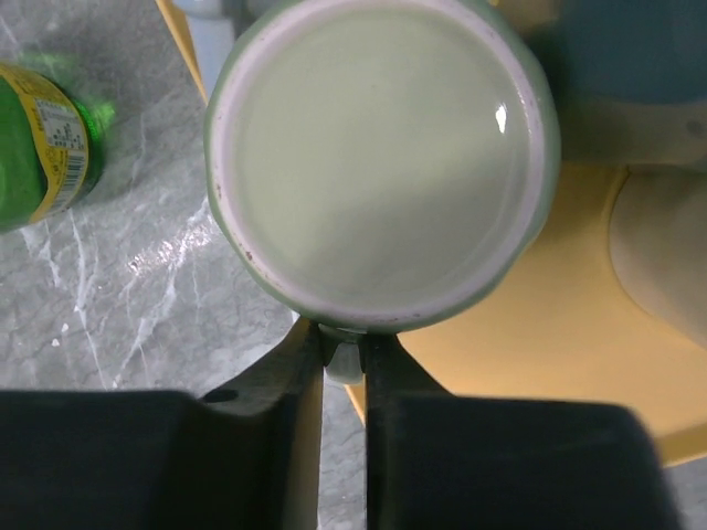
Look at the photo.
Input: How far back from the spot at pixel x=350, y=359 is the spot at pixel x=200, y=191 along the optical axis? Measure in centimeters. No need to be exact.
Output: 7 centimetres, approximately.
Input: Ranking the spot at pixel x=514, y=284 and the spot at pixel x=85, y=510 by distance from the camera, which comes out farther?
Output: That's the spot at pixel x=514, y=284.
Input: The spot at pixel x=674, y=275 and the spot at pixel x=242, y=235: which is further from the camera?
Output: The spot at pixel x=674, y=275 is the farther one.
Input: camera to the spot at pixel x=435, y=315 distance pls
Measure in centimeters. No need to be exact.
Output: The camera is 10 centimetres from the spot at pixel x=435, y=315.
Input: Compute the norm of the vector from the spot at pixel x=514, y=284 to the spot at pixel x=674, y=275. Measure in centimeters. No need to be exact.
Output: They're about 6 centimetres apart.
Input: How much is the distance from the spot at pixel x=85, y=510 to the spot at pixel x=242, y=235? Measure in centimeters. No need to be exact.
Output: The distance is about 7 centimetres.
